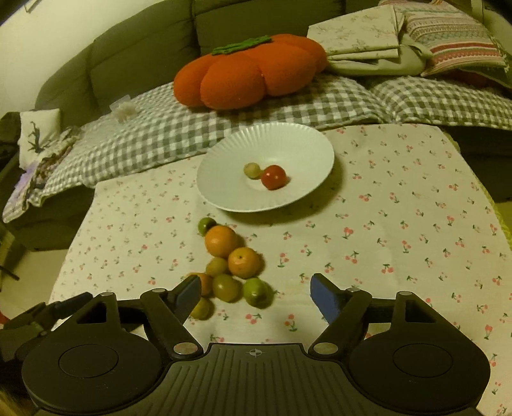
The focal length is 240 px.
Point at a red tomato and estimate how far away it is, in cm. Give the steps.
Location: (274, 175)
Edges: (262, 183), (284, 171)
Apparent span = sqrt((284 - 262)**2 + (183 - 171)**2) = 25 px
Actual span ~ 3.5 cm
Distance = focal length * actual span / apparent span = 240 * 3.5 / 25 = 33.6 cm
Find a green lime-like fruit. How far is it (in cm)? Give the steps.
Location: (258, 293)
Edges: (250, 305), (264, 281)
Apparent span = sqrt((264 - 250)**2 + (305 - 281)**2) = 28 px
Actual span ~ 2.9 cm
Distance = focal length * actual span / apparent span = 240 * 2.9 / 28 = 24.9 cm
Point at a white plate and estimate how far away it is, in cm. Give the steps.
Location: (297, 148)
Edges: (197, 184), (332, 148)
Apparent span = sqrt((332 - 197)**2 + (184 - 148)**2) = 140 px
Actual span ~ 20.6 cm
Distance = focal length * actual span / apparent span = 240 * 20.6 / 140 = 35.3 cm
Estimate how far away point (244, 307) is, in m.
0.252
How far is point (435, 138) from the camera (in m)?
0.323
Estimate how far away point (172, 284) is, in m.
0.294
